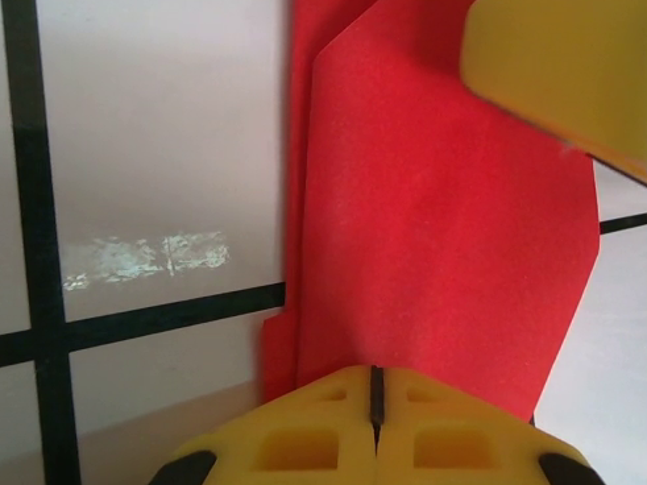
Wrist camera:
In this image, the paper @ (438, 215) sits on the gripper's right.
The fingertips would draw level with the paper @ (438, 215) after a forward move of 1.1 inches.
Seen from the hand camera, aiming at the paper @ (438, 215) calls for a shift up.
